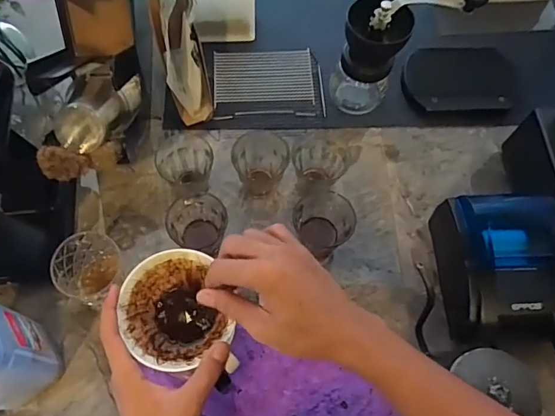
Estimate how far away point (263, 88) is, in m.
0.694
